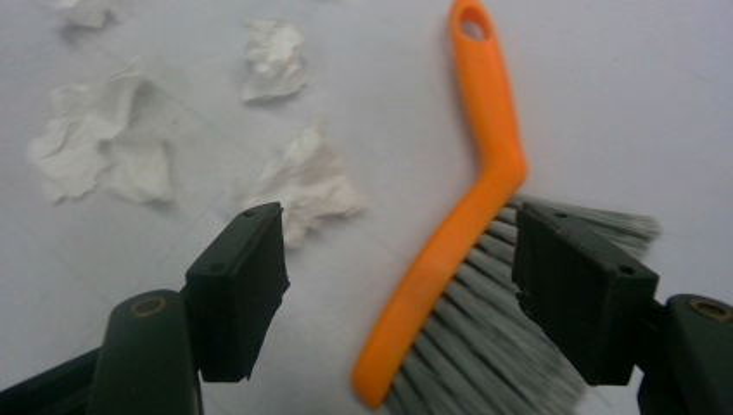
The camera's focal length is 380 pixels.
In camera coordinates, pixel (225,395) has a depth of 15.1 cm.
The estimated depth of the handle at (467,215) from the camera is 16.1 cm.
Measured from the camera, the farther of pixel (443,315) and pixel (68,194) is pixel (68,194).
Between pixel (339,197) and pixel (256,217), the lens is nearest to pixel (256,217).
